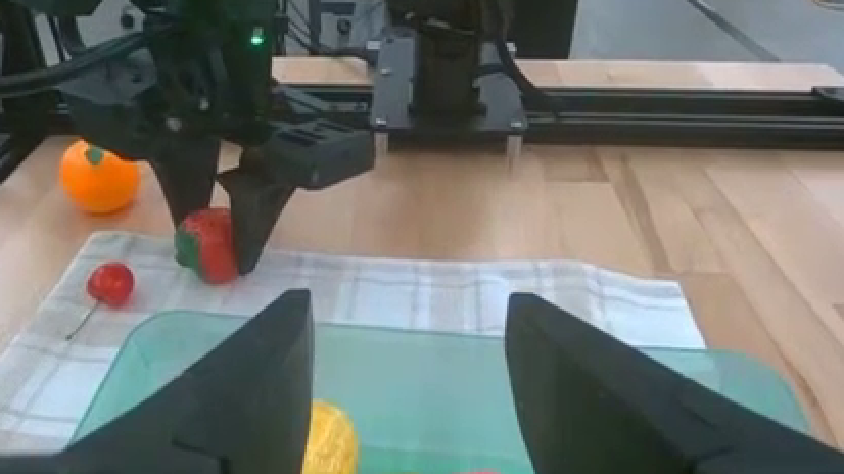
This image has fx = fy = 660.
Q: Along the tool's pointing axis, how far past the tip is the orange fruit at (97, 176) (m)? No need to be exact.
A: Still 0.33 meters.
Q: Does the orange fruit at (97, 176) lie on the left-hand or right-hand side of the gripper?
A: That's left.
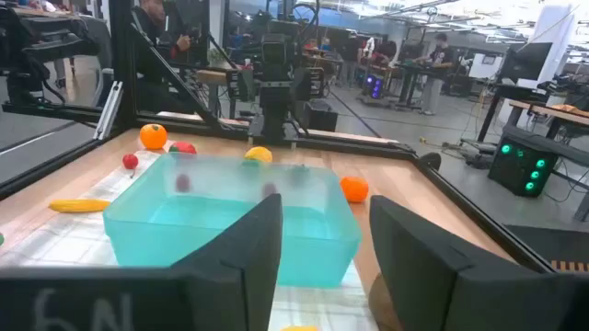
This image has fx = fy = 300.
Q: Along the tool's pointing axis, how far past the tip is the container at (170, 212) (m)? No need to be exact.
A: Still 0.26 meters.
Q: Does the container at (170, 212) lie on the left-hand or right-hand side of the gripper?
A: That's left.
